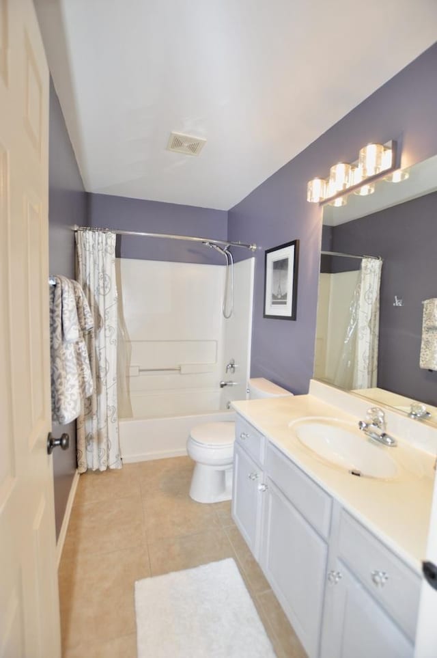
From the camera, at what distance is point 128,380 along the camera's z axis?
10.1 ft

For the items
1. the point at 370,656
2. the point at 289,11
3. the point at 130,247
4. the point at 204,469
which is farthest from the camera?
the point at 130,247

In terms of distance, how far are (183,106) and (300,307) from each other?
1.32 m

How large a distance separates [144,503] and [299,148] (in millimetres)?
2576

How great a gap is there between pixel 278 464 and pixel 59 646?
1011 millimetres

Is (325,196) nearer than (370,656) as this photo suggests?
No

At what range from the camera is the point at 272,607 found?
136 cm

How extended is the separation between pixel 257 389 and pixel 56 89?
6.63 ft

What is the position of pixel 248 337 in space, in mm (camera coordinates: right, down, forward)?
(273, 75, 2688)

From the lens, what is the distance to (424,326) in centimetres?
122

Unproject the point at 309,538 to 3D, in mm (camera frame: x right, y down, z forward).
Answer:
(324, 746, 1041)

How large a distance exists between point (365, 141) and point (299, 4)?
2.15 ft

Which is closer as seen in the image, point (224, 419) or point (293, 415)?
point (293, 415)

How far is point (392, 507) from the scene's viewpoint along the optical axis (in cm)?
83

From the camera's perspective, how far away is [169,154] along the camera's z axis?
6.57ft

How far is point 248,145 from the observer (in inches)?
73.6

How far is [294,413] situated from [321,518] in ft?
1.97

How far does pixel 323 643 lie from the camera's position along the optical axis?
38.3 inches

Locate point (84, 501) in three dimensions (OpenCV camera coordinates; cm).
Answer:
(-93, 120, 204)

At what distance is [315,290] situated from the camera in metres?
1.81

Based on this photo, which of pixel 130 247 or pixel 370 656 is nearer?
pixel 370 656

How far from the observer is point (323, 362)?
178cm

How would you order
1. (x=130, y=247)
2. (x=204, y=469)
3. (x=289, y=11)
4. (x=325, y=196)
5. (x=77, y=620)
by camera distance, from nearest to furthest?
(x=289, y=11) < (x=77, y=620) < (x=325, y=196) < (x=204, y=469) < (x=130, y=247)
